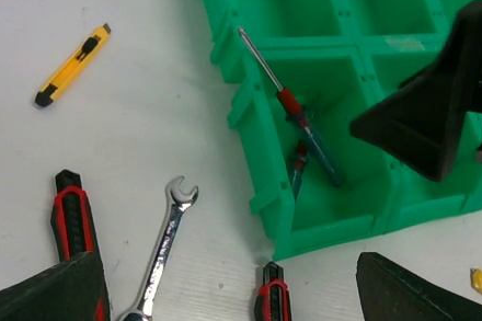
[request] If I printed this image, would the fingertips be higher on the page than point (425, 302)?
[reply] yes
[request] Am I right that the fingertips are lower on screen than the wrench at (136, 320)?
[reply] no
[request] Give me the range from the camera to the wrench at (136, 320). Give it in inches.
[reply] 13.9 in
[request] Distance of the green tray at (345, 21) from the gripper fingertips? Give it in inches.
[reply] 13.5 in
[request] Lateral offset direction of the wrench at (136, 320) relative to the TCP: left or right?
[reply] left
